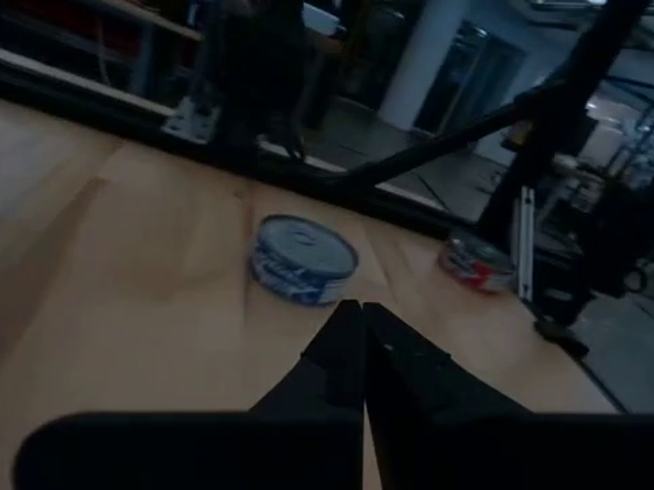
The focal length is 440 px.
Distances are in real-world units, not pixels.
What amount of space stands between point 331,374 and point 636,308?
451.7 centimetres

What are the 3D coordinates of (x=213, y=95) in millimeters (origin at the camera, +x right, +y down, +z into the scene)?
(-144, -188, 558)

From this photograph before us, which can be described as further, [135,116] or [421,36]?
[421,36]

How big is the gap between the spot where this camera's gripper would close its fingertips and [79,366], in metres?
0.171

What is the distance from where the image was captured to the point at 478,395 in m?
0.062

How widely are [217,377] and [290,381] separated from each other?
0.623 ft

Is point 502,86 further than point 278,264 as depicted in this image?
Yes

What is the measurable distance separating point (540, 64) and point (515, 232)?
18.263ft

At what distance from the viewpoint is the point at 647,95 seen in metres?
4.688

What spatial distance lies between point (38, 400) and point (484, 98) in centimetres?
580.7

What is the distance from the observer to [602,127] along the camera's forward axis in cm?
490.6

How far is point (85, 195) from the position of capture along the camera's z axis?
0.353m

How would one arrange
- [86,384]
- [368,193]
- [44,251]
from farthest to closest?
1. [368,193]
2. [44,251]
3. [86,384]

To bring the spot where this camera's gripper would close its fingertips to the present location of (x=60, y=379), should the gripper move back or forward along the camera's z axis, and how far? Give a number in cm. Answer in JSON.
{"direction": "forward", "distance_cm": 9.3}

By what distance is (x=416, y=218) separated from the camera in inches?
23.04

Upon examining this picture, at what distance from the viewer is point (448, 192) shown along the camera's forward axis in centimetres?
443.7

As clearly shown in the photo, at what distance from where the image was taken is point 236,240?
383 millimetres

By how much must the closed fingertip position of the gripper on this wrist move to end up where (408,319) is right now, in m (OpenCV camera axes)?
(0.059, 0.044, 0.268)

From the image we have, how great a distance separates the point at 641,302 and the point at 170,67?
4214mm

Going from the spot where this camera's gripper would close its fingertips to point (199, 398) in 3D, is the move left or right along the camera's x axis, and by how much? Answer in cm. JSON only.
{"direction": "left", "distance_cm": 7.6}

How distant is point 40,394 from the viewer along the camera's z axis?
19.3 cm

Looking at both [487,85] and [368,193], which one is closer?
[368,193]

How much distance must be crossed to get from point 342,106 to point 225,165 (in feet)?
16.546

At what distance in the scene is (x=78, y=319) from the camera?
0.782ft

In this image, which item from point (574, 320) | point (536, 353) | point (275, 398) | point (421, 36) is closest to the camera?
point (275, 398)

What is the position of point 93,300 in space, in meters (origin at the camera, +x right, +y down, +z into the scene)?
(-0.136, 0.032, 0.255)

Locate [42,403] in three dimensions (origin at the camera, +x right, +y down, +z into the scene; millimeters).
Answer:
(-123, 69, 190)
